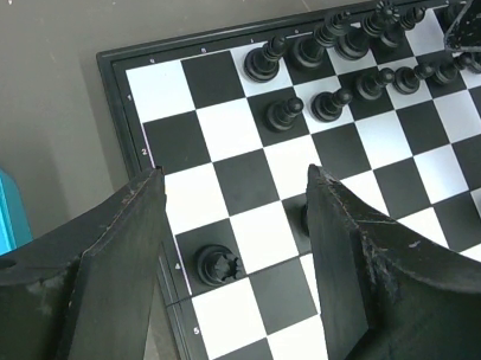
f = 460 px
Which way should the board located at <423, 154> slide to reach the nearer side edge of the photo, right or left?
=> right
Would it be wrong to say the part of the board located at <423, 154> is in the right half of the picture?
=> no
